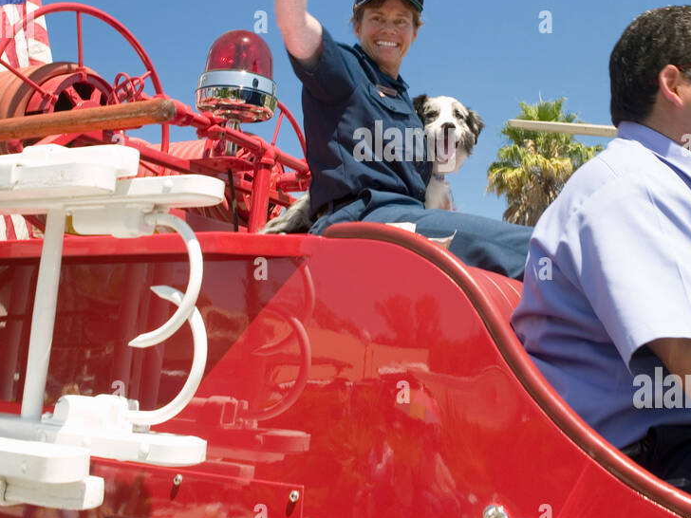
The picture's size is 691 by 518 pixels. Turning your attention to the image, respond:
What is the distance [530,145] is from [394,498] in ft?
69.7

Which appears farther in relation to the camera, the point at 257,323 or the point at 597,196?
the point at 257,323

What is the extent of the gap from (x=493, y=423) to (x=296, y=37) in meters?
1.28

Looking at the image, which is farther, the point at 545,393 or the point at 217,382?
the point at 217,382

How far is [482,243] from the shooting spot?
2373mm

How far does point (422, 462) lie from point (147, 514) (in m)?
0.74

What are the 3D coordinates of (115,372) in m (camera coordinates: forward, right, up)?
(2.27, -0.60, -0.29)

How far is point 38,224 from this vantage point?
3.47 meters

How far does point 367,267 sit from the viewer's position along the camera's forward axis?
188cm

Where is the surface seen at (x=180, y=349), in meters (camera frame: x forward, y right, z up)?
(2.16, -0.41, -0.22)

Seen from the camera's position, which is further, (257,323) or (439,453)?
(257,323)

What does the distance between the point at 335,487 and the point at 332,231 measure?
1.88ft

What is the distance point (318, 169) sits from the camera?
2.66m

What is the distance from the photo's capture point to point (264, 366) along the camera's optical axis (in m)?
2.01

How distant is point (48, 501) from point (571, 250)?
113 cm

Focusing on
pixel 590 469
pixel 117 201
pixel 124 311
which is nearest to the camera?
pixel 590 469

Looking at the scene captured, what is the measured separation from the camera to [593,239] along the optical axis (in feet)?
5.17

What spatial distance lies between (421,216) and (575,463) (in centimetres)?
104

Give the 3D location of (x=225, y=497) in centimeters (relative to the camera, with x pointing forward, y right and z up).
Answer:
(197, -27, -53)

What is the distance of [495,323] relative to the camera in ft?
5.51

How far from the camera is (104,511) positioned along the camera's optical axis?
2153 mm

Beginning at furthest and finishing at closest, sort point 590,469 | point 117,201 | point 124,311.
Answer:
1. point 124,311
2. point 117,201
3. point 590,469

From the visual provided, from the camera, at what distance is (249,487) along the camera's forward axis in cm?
195
